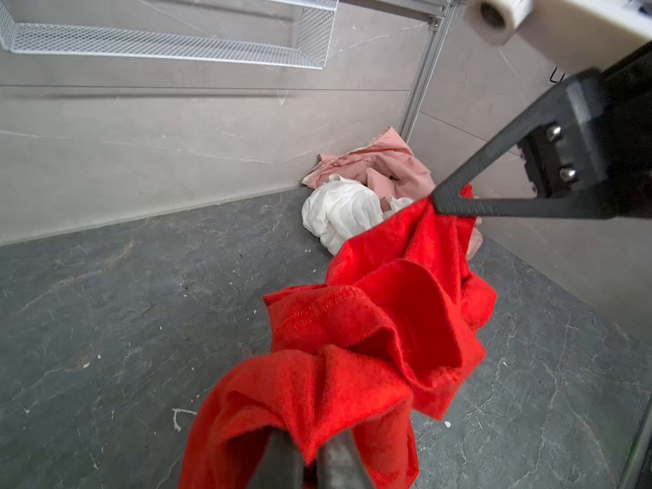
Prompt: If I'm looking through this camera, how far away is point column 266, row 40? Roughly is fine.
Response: 21 in

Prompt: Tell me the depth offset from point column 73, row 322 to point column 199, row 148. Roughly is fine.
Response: 9 in

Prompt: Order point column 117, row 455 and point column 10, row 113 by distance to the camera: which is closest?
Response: point column 117, row 455

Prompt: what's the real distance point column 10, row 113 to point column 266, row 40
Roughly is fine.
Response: 17 in

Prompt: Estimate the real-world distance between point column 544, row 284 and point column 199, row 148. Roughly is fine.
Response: 32 in

